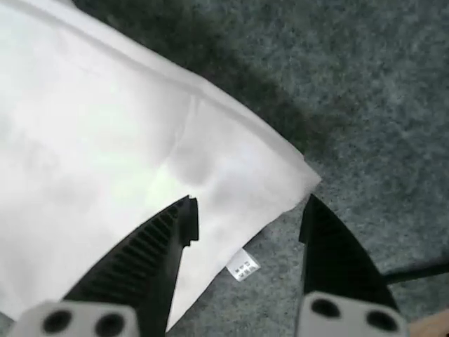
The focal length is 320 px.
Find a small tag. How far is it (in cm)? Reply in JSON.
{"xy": [243, 267], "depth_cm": 16.1}
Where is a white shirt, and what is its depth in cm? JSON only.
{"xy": [126, 141], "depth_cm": 14.4}
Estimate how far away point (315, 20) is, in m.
0.115
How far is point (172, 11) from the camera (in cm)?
12.3
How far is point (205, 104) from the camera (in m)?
0.130
